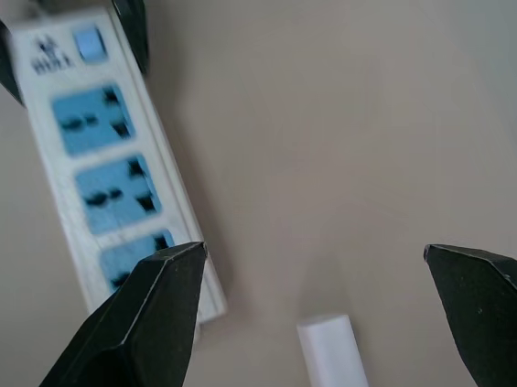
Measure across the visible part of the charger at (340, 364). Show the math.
Actual span ~ 2.7 cm
Opposite edges: (309, 374), (360, 358)
Apparent span = sqrt((360 - 309)**2 + (374 - 358)**2) = 53 px
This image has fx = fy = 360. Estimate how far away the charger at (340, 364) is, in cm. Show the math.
Depth = focal length * actual span / apparent span = 360 * 2.7 / 53 = 18.3 cm
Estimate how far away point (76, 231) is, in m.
0.170
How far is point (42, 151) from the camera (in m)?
0.176
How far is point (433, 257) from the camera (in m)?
0.100
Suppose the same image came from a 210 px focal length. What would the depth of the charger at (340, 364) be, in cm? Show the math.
Depth = focal length * actual span / apparent span = 210 * 2.7 / 53 = 10.7 cm
